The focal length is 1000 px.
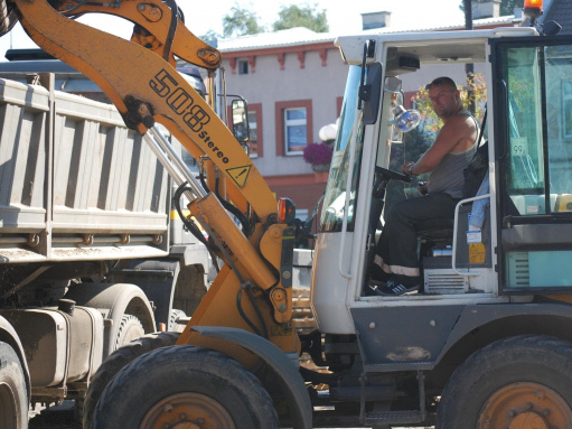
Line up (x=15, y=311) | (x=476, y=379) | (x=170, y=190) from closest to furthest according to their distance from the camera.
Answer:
1. (x=476, y=379)
2. (x=15, y=311)
3. (x=170, y=190)

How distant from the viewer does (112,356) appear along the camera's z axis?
646 centimetres

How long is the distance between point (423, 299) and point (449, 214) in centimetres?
56

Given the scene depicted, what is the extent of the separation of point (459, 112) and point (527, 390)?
1.77 meters

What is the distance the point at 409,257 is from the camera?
5.91 meters

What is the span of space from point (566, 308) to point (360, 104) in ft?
5.26

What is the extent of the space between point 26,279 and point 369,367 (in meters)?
2.71

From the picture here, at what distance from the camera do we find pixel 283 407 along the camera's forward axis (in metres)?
5.90

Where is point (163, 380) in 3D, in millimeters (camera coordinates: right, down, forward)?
(-658, 894, 5436)

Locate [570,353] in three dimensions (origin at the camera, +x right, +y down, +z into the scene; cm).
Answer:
(153, 75, 537)

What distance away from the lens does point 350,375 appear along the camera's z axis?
5.96 m

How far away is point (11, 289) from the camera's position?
709 cm

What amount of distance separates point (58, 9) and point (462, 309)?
3.18m

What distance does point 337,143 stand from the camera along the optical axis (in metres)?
6.13

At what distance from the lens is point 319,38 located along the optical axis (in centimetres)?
3552

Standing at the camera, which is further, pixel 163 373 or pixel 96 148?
pixel 96 148

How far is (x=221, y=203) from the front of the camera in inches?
240

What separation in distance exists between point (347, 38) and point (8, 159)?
7.45 ft

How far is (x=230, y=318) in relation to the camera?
6.05 m

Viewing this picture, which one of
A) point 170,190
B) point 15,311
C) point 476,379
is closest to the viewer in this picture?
point 476,379

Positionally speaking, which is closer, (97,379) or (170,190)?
(97,379)

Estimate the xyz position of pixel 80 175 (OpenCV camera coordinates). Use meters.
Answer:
(-1.51, -0.29, 7.38)

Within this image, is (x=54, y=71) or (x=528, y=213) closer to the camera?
(x=528, y=213)
